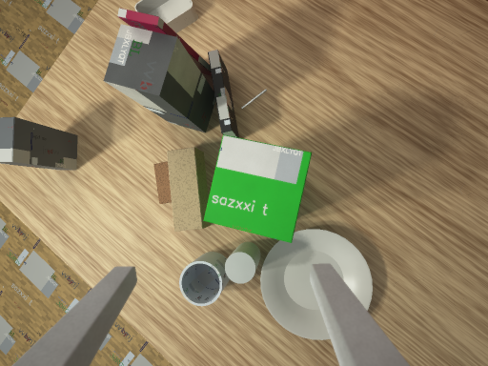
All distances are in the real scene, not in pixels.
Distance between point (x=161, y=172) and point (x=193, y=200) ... 8 cm
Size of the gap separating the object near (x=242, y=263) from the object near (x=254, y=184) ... 4 cm
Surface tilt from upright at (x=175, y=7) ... 90°
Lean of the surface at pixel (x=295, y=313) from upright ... 60°
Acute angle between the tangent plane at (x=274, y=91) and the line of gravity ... 90°
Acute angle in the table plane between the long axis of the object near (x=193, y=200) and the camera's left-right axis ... 84°
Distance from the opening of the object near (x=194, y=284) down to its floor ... 6 cm
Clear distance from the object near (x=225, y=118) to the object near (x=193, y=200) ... 4 cm
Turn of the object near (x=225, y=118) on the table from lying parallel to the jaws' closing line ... 81°
